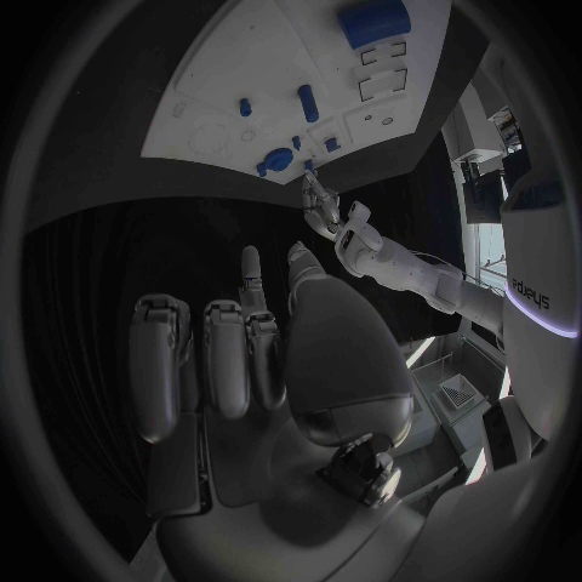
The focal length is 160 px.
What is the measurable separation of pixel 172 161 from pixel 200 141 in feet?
0.204

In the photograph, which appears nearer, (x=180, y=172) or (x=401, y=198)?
(x=180, y=172)

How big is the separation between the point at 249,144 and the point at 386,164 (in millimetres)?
491

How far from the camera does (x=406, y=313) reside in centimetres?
116.0

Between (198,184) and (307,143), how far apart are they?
0.240 meters

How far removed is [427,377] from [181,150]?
12.067 ft

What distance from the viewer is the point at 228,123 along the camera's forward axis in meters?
0.170

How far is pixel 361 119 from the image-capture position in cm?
21.0

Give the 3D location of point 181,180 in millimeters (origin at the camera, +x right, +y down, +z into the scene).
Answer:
(-206, -172, 249)

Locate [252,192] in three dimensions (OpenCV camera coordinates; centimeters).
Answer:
(-10.3, -23.5, 44.7)

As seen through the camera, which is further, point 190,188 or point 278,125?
point 190,188

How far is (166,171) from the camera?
0.678 ft

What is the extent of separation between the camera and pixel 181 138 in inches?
6.17

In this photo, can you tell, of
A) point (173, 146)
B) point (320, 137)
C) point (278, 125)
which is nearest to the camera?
point (173, 146)

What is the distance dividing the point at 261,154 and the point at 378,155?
35.5 centimetres

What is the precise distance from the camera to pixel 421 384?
2.111m

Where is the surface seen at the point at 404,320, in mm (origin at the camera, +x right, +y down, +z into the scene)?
(1003, 210, 1176)

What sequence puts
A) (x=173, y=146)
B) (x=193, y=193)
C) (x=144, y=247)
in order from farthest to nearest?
(x=144, y=247)
(x=193, y=193)
(x=173, y=146)

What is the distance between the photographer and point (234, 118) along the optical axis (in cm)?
16.6

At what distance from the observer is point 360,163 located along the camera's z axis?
0.420m

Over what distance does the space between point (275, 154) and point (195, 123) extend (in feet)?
0.537

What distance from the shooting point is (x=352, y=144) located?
0.996 feet

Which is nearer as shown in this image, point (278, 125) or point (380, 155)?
point (278, 125)
